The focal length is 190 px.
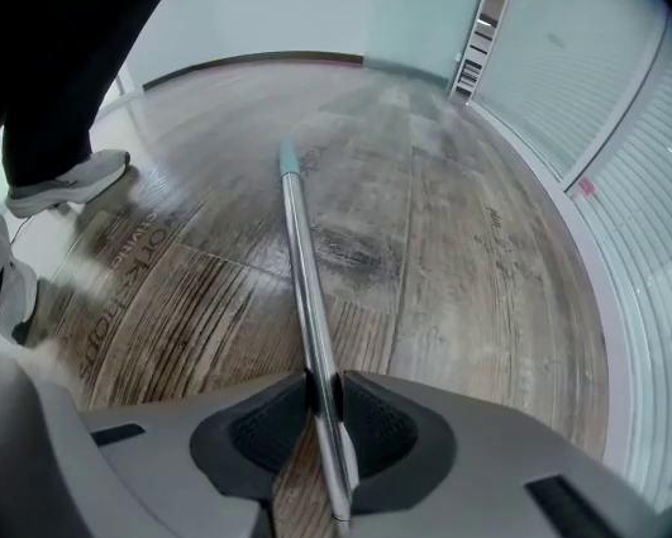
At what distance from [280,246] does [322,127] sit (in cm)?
24.9

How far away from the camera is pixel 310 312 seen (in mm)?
122

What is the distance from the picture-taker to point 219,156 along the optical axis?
208 millimetres

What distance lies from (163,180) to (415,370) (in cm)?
33.1

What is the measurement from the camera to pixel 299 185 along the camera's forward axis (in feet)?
0.568

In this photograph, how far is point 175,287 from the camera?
0.380ft

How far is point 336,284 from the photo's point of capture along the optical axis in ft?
0.434

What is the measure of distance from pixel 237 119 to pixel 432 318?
1.426 ft

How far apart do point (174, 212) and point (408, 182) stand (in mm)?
257

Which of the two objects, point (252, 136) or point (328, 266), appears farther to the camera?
point (252, 136)

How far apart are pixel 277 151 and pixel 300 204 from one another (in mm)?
122

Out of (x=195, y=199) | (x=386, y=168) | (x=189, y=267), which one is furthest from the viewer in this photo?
(x=386, y=168)

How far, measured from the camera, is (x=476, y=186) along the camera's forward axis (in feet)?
0.772

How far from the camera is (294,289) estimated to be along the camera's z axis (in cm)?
13.0

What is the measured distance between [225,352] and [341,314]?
0.252 ft

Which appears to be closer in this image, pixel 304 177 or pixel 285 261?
pixel 285 261

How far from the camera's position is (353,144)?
0.245 meters

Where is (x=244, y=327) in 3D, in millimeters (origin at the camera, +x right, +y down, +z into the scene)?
(-58, 37, 110)

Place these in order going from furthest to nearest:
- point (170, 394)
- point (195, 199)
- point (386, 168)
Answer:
point (386, 168), point (195, 199), point (170, 394)

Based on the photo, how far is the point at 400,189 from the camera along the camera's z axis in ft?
0.654

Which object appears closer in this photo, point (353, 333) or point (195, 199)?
point (353, 333)

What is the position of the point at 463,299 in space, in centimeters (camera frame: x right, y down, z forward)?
(10.3, 2.4, 13.8)

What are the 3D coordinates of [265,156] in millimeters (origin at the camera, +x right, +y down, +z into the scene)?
(-87, -142, 211)
